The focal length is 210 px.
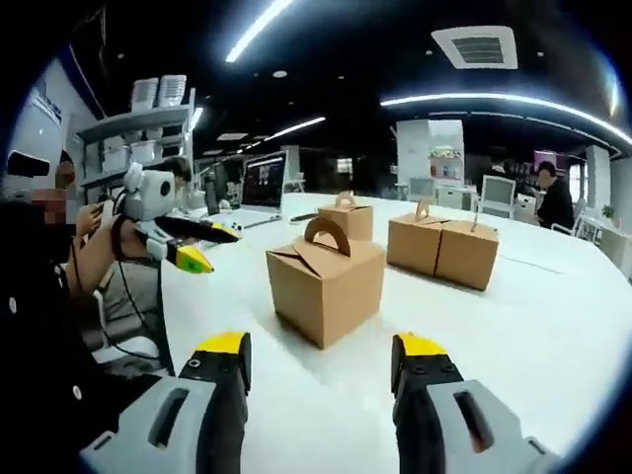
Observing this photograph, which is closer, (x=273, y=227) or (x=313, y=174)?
(x=273, y=227)

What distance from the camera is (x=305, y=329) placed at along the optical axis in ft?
0.668

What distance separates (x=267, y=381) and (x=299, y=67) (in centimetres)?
331.0

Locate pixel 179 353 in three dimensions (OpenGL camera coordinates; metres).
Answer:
(-0.158, -0.128, -0.166)

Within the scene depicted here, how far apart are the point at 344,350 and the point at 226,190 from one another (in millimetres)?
5751

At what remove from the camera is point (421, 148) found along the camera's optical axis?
4.310 m

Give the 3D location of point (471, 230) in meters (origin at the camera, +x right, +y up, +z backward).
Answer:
(0.233, 0.012, -0.262)

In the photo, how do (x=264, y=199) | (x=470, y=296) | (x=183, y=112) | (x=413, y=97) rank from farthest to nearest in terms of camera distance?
(x=413, y=97)
(x=183, y=112)
(x=264, y=199)
(x=470, y=296)

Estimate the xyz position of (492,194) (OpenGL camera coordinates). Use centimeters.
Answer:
(198.1, 51.6, -176.8)

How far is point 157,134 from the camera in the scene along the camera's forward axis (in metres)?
2.115

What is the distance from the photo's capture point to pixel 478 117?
3.139 metres

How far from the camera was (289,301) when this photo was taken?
0.213 m

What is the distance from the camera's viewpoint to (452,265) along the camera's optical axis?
27.9 cm

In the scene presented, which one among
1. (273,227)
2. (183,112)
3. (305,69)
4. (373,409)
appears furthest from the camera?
(305,69)

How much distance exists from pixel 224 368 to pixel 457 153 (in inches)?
164.63

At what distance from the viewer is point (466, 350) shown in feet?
0.511

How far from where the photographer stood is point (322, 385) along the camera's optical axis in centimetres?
14.7

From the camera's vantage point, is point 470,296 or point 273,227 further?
point 273,227

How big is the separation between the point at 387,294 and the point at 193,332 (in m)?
0.265

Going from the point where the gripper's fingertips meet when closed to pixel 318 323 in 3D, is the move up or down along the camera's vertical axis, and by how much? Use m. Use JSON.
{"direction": "down", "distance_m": 0.023}

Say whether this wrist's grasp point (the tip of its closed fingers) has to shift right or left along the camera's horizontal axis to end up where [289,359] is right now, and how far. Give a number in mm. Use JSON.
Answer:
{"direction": "left", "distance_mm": 42}

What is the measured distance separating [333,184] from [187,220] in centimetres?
495.3

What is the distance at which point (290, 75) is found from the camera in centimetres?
245.9

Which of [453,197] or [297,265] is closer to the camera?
[297,265]

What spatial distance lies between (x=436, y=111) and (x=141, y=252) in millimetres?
5359

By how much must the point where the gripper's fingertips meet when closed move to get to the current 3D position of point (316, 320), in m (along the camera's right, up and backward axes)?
(-0.015, -0.021, -0.055)

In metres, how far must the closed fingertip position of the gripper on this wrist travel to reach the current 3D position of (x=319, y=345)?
0.083
